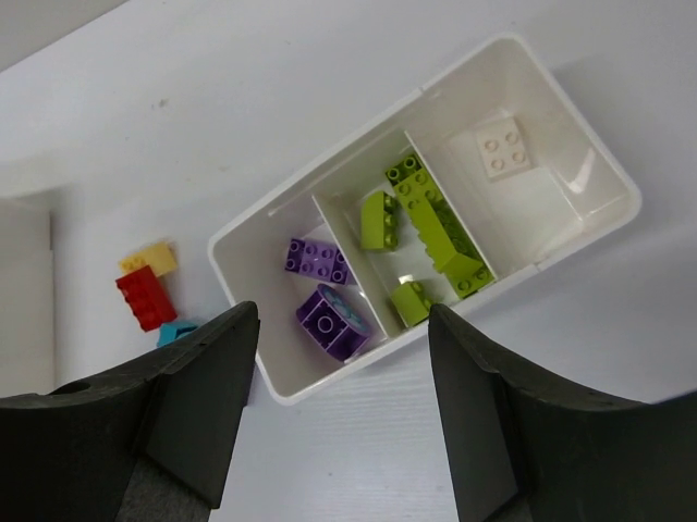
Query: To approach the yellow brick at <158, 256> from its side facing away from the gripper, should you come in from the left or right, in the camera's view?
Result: Left
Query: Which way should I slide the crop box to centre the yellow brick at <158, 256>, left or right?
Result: Left
